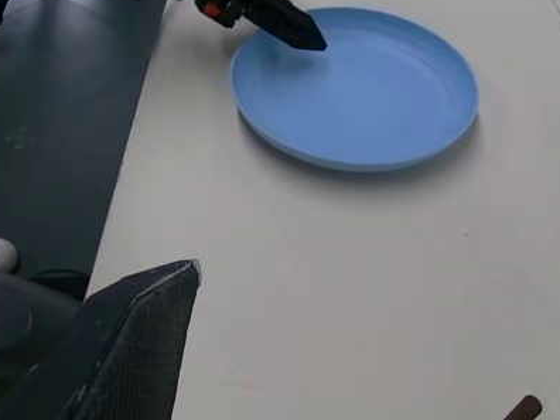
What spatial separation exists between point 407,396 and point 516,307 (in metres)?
0.09

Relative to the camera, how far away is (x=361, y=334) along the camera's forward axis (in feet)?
0.99

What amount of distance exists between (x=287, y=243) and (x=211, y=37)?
0.22 metres

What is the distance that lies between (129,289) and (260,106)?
1.122 ft

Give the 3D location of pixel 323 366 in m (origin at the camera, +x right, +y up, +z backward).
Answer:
(0.023, -0.082, -0.292)

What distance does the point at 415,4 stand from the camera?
50.9 centimetres

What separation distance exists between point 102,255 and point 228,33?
0.23m

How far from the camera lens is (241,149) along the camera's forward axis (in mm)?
396

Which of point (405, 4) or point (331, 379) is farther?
point (405, 4)

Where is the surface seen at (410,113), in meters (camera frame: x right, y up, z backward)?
(0.099, 0.072, -0.415)

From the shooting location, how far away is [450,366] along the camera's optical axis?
28.8cm

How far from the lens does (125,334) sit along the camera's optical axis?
0.07 meters

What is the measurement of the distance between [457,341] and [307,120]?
0.19 metres

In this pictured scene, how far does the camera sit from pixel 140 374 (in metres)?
0.08

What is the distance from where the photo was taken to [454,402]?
0.28m

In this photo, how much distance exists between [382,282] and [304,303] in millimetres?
47

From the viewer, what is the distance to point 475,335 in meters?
0.30

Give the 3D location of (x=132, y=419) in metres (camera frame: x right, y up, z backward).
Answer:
(-0.019, -0.027, -0.074)

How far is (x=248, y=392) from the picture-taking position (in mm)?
287

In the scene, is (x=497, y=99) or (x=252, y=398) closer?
(x=252, y=398)
